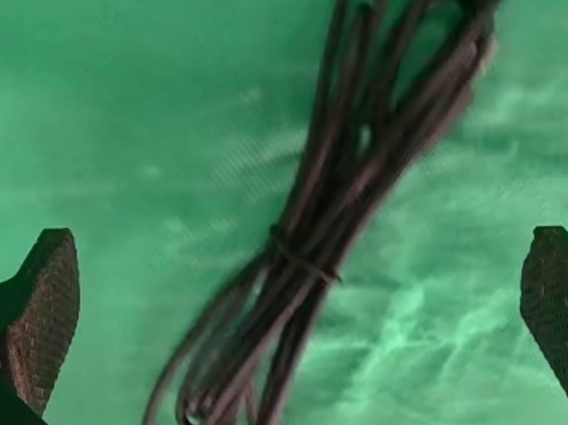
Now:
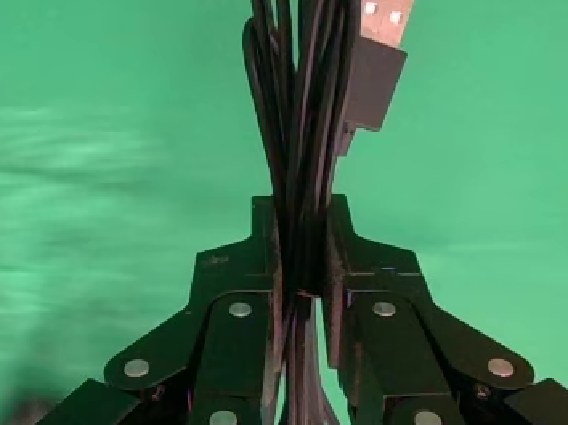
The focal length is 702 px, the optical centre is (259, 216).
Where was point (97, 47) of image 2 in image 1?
out of view
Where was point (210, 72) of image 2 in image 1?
out of view
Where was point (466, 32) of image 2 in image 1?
out of view
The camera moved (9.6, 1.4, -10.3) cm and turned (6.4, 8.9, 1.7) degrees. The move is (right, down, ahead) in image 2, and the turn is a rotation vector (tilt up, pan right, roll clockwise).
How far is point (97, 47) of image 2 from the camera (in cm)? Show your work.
In image 1: out of view, so can't triangulate
Estimated depth ≈ 27.3 cm
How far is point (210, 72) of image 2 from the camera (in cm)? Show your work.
In image 1: out of view, so can't triangulate
Estimated depth ≈ 28.4 cm
